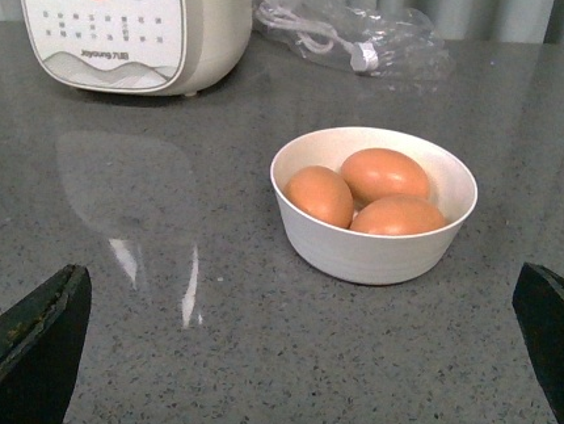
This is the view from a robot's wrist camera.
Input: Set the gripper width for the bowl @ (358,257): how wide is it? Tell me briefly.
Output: 10.7 cm wide.
